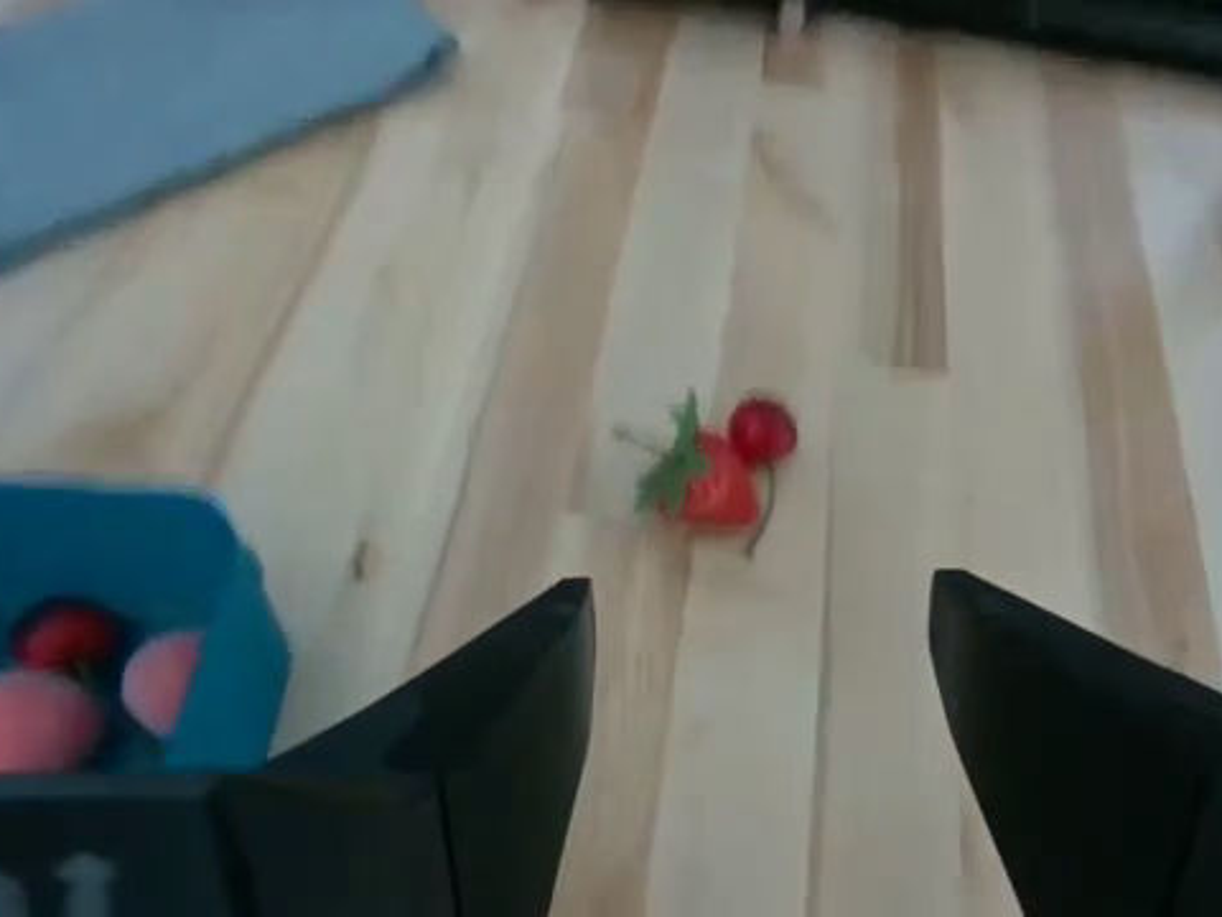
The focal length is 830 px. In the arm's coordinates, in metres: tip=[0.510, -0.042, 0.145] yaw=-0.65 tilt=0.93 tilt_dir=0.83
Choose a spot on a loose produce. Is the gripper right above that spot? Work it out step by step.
Loose produce: pixel (721, 469)
Where the gripper would land: (661, 813)
Gap right in the image: about 0.014 m
Gap up in the image: about 0.094 m
Image right, in the arm's axes = (cos(yaw), sin(yaw)) = (cos(-0.65), sin(-0.65)) = (0.796, -0.605)
Image up, in the arm's axes = (-sin(yaw), cos(yaw)) = (0.605, 0.796)
Move = gap right * image right + gap up * image up = 0.014 * (0.796, -0.605) + 0.094 * (0.605, 0.796) = (0.068, 0.066) m
Goal = tip + move = (0.510, -0.042) + (0.068, 0.066) = (0.578, 0.024) m
Length of the move = sqrt(0.068^2 + 0.066^2) = 0.095 m
Lined up (within 0.02 m)? 0.095 >= 0.02, so no
